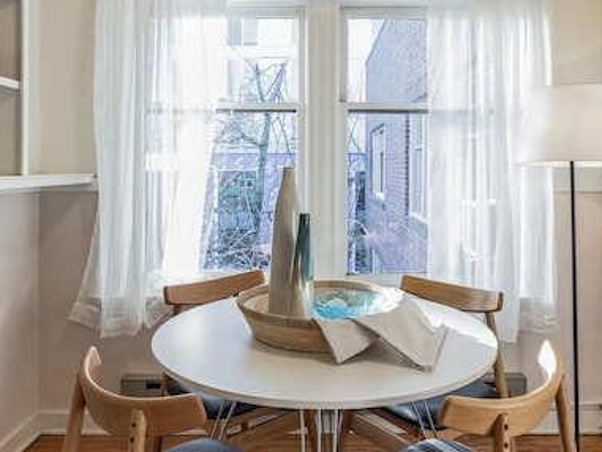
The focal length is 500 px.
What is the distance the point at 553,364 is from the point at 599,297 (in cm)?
148

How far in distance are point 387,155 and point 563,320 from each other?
1.14 metres

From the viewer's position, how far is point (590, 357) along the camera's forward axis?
2.43 meters

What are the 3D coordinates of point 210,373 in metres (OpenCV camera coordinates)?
(-0.20, 0.33, 1.17)

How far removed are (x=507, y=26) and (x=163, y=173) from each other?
1681mm

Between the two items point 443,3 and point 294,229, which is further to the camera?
point 443,3

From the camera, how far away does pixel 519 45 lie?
7.10ft

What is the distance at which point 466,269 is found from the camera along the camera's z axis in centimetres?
227

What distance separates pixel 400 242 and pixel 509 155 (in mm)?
646

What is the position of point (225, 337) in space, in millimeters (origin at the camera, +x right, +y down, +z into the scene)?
(-205, 300, 1422)

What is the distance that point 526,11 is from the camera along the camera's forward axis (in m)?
2.16

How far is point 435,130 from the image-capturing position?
223 cm

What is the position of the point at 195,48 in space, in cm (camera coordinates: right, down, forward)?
(-48, -81, 224)

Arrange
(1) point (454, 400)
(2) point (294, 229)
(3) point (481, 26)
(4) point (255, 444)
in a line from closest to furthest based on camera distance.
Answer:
1. (1) point (454, 400)
2. (2) point (294, 229)
3. (4) point (255, 444)
4. (3) point (481, 26)

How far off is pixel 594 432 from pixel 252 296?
1915mm

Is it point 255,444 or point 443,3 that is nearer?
point 255,444

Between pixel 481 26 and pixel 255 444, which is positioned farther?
pixel 481 26

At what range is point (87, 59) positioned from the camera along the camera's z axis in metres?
2.34

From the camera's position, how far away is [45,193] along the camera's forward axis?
2401 millimetres

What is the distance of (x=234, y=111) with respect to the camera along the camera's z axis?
2392 millimetres

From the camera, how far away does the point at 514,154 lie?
7.26 feet

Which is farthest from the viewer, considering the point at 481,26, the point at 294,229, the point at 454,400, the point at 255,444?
the point at 481,26

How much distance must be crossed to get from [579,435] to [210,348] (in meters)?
1.81
